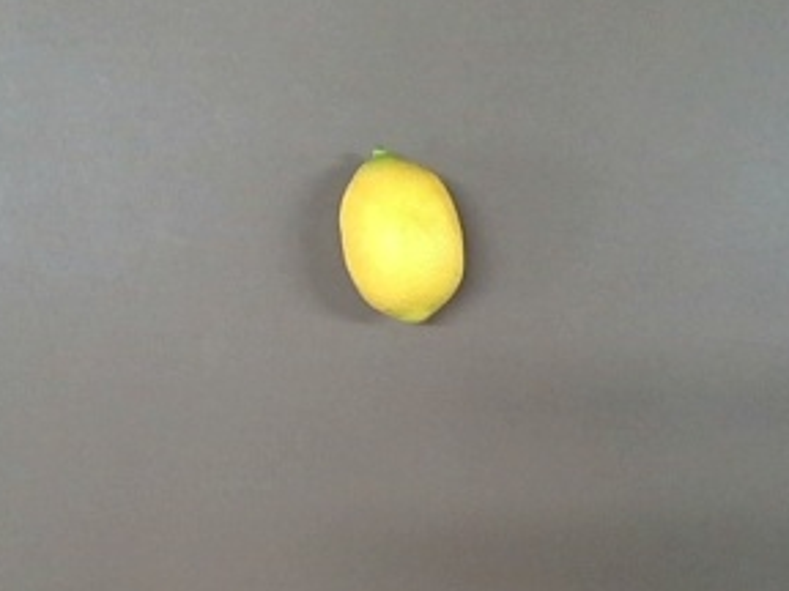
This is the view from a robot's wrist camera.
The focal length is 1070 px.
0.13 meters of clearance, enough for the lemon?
Yes
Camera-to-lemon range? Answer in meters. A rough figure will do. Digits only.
0.54
